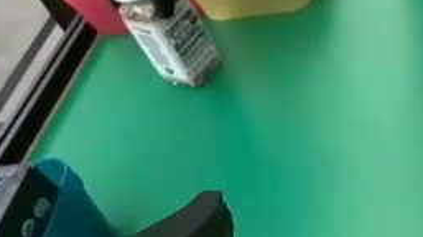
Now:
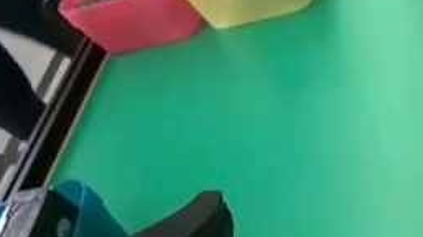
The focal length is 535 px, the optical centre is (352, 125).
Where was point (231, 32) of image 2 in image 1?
[227, 24]
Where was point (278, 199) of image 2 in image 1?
[262, 197]
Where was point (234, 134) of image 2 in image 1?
[222, 127]
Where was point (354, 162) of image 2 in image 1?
[341, 166]
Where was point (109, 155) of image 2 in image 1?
[92, 137]
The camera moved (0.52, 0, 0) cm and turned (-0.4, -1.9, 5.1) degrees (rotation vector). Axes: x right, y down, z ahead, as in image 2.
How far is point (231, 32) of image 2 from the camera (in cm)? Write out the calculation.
Match in image 1: (227, 24)
Lens distortion: small
Corrected for the turn = (227, 24) rotated by (0.4, 1.9, -5.1) degrees = (237, 32)
Shift in x = 237 - 231 = 6 px, too small to triangulate
Depth ≈ 52.7 cm
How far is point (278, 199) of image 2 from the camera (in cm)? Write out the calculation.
Match in image 1: (262, 197)
Lens distortion: small
Corrected for the turn = (262, 197) rotated by (0.4, 1.9, -5.1) degrees = (287, 200)
Shift in x = 287 - 278 = 9 px, too small to triangulate
Depth ≈ 37.8 cm
